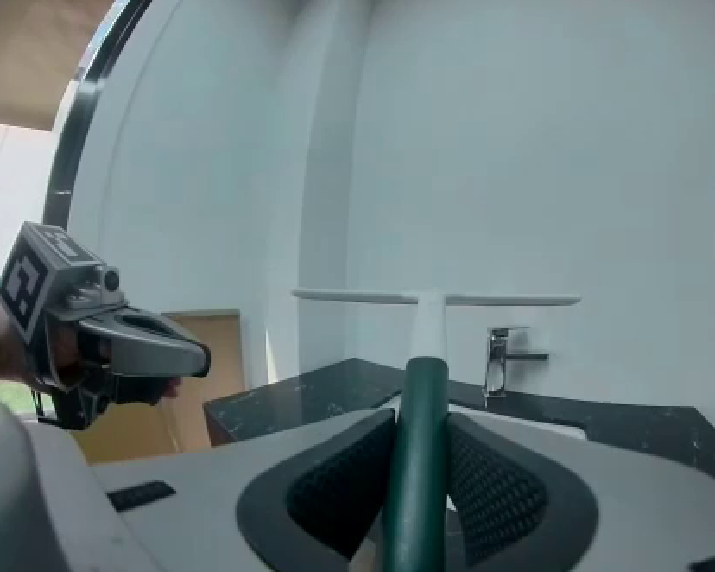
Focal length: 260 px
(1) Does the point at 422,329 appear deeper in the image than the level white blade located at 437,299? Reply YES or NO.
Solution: NO.
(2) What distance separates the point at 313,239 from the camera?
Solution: 828 millimetres from the camera.
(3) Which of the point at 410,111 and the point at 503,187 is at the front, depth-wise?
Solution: It's the point at 503,187.
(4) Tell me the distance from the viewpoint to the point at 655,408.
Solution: Looks like 298 millimetres.
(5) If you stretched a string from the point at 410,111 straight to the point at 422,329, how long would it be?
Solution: Estimated: 864 millimetres.
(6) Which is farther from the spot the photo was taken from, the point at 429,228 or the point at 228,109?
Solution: The point at 228,109 is the farther one.
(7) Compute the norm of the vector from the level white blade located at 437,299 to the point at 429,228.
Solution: Roughly 602 millimetres in a straight line.
